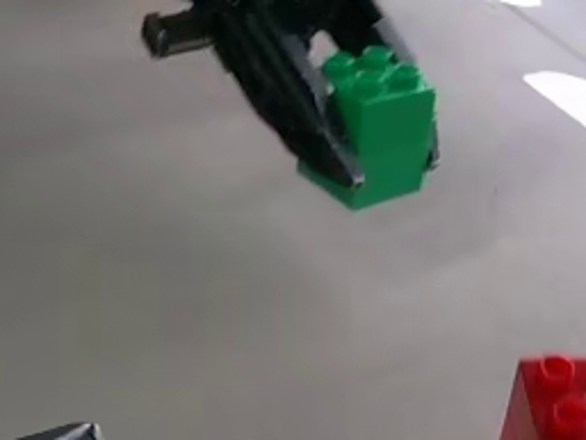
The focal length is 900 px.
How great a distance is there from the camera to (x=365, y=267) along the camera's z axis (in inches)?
12.25

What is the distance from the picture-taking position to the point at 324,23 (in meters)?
0.333

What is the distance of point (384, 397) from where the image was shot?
261 mm

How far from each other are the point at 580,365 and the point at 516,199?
13.5cm

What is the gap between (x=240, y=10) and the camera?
0.297 metres

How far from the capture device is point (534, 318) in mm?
291

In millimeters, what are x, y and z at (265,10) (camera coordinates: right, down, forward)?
(-8, -65, 295)

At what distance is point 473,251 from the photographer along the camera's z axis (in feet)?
1.054

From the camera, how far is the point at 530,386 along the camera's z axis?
8.68 inches

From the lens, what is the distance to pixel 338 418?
25.5 cm

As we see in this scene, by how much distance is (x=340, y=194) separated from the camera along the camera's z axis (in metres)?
0.287

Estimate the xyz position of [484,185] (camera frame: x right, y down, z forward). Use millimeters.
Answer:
(76, -13, 360)

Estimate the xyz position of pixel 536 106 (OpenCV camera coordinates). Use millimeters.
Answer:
(112, -51, 416)
